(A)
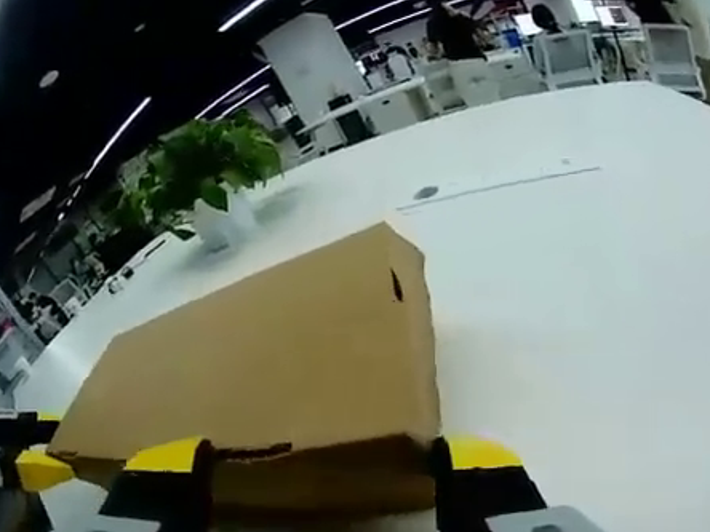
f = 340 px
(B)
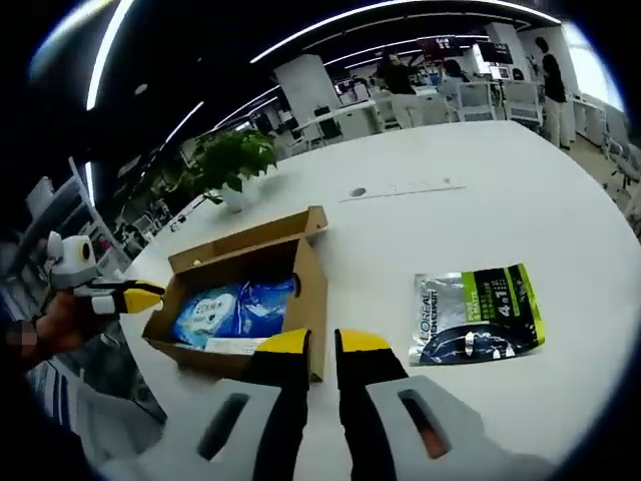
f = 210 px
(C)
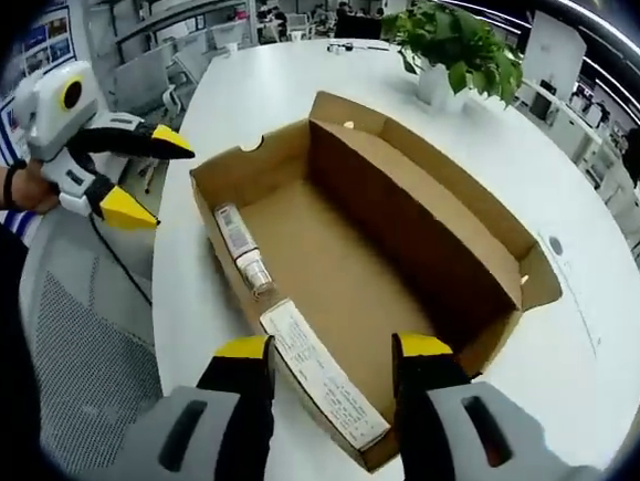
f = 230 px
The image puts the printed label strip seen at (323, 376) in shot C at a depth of 5.2 in.
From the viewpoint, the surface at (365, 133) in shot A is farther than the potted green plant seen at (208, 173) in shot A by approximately 144.9 in.
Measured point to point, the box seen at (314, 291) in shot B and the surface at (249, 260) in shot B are 4.4 in apart.
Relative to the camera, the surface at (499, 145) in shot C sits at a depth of 15.5 in.
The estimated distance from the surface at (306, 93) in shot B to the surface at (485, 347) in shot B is 230.7 in.
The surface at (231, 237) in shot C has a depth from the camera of 9.2 in.
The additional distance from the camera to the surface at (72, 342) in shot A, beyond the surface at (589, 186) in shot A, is 17.9 in.
